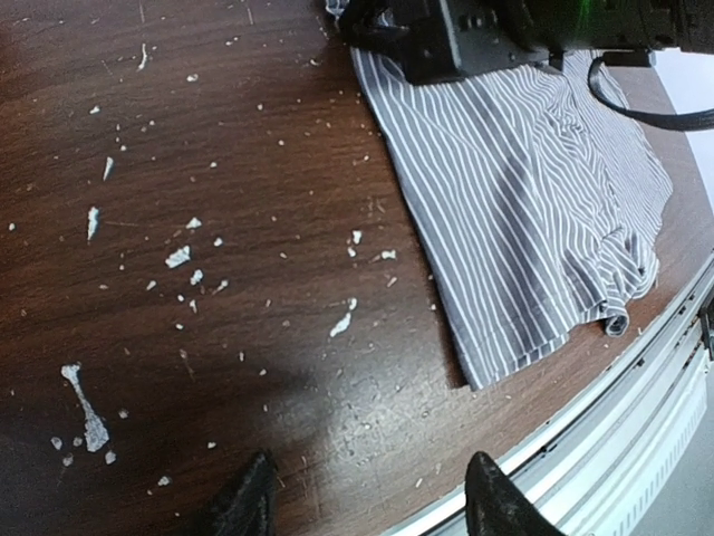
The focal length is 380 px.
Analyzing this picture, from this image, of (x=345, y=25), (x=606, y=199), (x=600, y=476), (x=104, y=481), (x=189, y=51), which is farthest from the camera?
(x=606, y=199)

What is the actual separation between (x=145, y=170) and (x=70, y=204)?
0.108ft

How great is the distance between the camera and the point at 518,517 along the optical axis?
0.060 metres

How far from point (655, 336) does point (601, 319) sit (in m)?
0.107

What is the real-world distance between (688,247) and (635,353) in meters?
0.212

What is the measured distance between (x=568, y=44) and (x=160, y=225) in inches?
6.06

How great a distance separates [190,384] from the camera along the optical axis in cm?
11.9

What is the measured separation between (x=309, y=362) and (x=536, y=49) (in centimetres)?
14.0

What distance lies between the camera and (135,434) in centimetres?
10.7

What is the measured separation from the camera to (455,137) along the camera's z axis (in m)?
0.189

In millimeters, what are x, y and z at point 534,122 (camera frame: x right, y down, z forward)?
(115, -107, 225)

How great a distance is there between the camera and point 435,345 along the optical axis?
16.3cm

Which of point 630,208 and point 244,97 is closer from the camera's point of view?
point 244,97

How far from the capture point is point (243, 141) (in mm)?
142

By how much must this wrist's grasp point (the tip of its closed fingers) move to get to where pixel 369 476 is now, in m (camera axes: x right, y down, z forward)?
(0.000, 0.029, 0.046)

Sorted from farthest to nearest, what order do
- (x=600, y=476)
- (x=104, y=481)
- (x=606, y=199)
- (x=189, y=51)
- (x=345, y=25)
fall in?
(x=606, y=199) → (x=600, y=476) → (x=345, y=25) → (x=189, y=51) → (x=104, y=481)

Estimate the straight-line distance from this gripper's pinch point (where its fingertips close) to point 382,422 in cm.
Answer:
5.3

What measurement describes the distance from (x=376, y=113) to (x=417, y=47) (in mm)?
74

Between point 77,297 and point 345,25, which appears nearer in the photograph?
point 77,297

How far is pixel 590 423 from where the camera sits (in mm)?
207

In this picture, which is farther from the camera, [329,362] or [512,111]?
[512,111]

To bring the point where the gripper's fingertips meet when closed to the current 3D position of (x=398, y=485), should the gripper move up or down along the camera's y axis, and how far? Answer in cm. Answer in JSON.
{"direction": "down", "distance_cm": 3.6}

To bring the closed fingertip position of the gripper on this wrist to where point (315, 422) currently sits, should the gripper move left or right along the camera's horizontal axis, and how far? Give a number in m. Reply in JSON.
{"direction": "left", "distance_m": 0.021}

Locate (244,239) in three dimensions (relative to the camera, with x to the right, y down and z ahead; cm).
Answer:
(-4.6, -1.5, 13.6)

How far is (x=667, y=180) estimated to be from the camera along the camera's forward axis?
0.333 meters

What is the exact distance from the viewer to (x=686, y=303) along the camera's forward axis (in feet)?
1.004

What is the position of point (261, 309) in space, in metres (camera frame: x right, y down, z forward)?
(-0.039, 0.012, 0.134)
